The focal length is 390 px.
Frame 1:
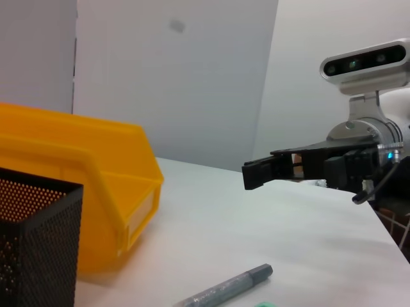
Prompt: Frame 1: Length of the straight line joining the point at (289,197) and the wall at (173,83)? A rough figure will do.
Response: The estimated distance from the wall at (173,83) to the point at (289,197) is 0.36 meters.

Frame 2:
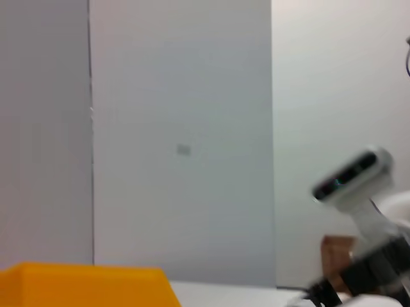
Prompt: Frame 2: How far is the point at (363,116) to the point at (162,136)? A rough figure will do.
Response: Measured point to point, the point at (363,116) and the point at (162,136) are 1.37 meters apart.

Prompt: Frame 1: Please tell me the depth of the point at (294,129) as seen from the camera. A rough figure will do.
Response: The estimated depth of the point at (294,129) from the camera is 2.36 meters.

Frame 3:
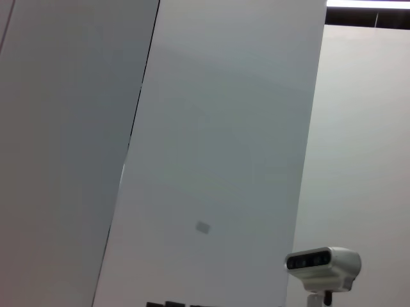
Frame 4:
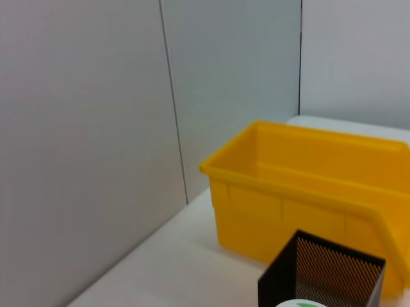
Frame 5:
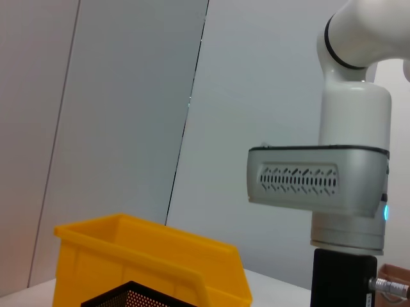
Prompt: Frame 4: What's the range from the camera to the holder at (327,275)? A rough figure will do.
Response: The holder at (327,275) lies at roughly 0.33 meters from the camera.

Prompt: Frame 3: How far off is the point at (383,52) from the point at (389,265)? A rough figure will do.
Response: Straight-line distance, the point at (389,265) to the point at (383,52): 0.95 meters.

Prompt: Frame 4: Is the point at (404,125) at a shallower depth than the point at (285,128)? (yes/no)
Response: no

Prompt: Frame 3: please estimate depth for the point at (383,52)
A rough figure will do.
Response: The point at (383,52) appears at a camera distance of 1.79 meters.

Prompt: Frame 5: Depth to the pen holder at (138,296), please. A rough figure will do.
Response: The distance between the lens and the pen holder at (138,296) is 0.36 meters.

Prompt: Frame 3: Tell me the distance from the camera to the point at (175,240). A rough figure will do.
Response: The point at (175,240) lies at roughly 0.86 meters from the camera.

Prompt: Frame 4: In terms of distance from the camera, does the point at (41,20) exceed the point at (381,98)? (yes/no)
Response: no

